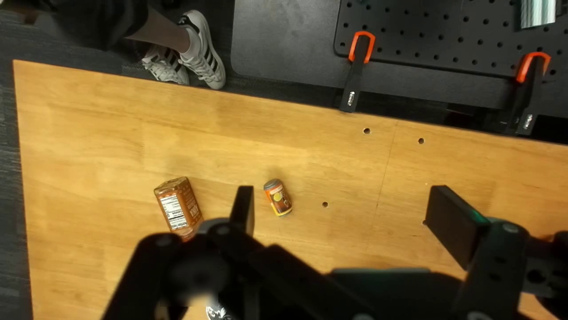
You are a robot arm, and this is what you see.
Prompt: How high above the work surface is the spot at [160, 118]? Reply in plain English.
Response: It's 0 mm up.

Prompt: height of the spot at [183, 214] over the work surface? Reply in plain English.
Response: It's 43 mm up.

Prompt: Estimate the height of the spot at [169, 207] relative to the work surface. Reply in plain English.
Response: Its height is 45 mm.

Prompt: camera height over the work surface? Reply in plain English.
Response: The camera is at 491 mm.

